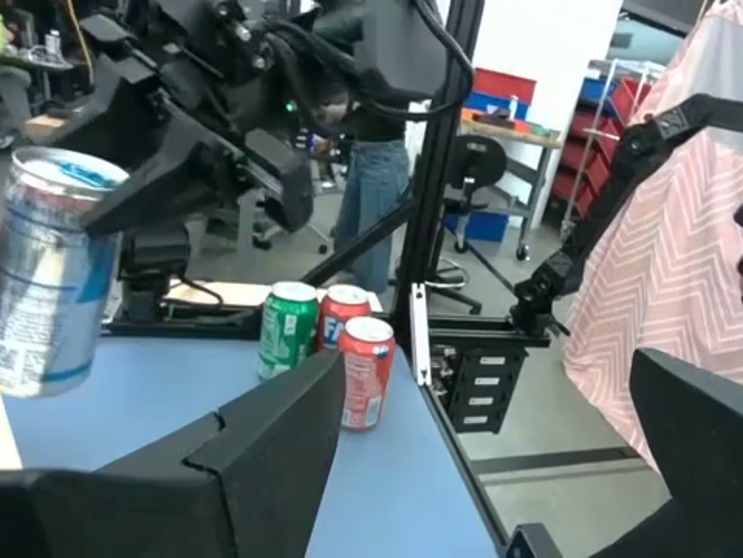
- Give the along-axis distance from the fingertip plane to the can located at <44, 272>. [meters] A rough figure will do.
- 0.16 meters.
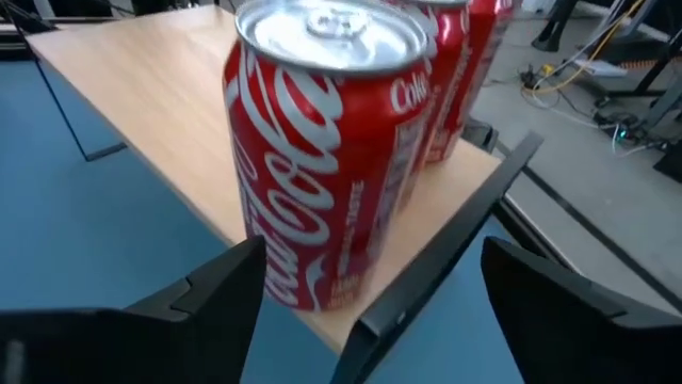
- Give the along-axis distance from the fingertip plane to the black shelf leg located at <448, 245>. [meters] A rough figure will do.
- 0.05 meters.
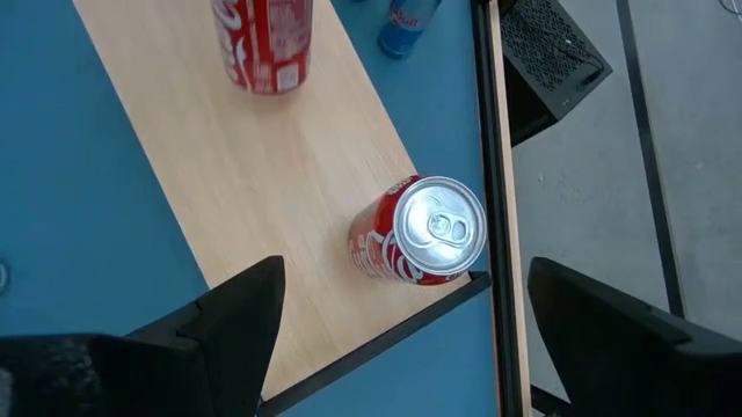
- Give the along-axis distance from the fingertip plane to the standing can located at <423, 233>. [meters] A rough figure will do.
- 0.09 meters.
